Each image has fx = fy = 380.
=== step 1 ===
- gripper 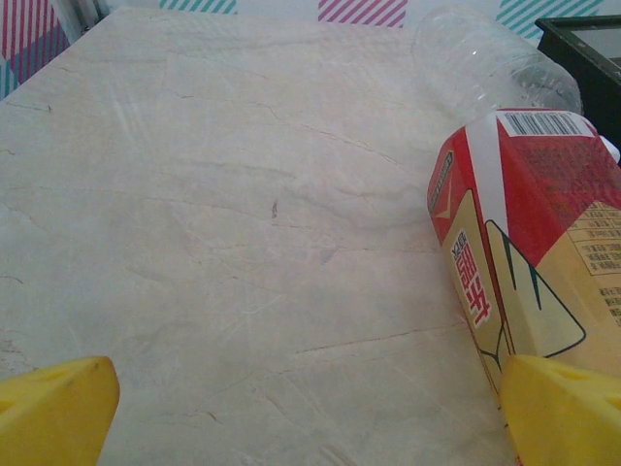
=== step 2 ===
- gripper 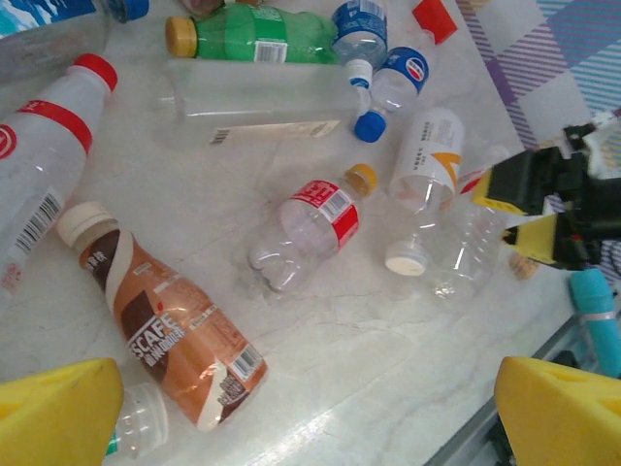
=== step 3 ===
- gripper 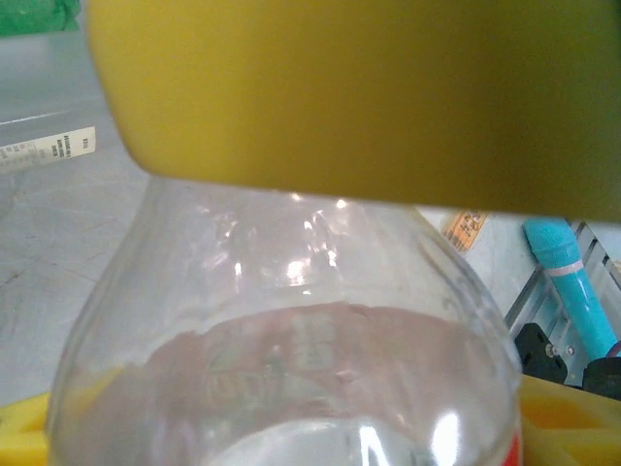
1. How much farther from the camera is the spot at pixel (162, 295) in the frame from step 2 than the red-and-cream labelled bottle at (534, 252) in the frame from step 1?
10.8 cm
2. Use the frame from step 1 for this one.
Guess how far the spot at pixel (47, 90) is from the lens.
29.0 cm
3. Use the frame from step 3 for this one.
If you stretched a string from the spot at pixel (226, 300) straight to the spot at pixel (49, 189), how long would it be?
14.4 cm
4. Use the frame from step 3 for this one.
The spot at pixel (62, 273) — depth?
22.5 cm
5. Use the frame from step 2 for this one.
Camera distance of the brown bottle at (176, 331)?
22.4 cm
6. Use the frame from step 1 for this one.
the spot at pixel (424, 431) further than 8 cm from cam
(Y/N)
Y
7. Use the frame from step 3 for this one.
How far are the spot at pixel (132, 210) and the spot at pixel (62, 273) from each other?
5.7 cm
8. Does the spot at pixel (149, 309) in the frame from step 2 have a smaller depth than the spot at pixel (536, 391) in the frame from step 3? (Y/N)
N
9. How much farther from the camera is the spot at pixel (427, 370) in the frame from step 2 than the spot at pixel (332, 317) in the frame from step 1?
21.6 cm
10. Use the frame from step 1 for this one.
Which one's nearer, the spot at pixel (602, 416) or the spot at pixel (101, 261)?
The spot at pixel (602, 416)
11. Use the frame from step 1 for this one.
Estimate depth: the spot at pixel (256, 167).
23.3 cm
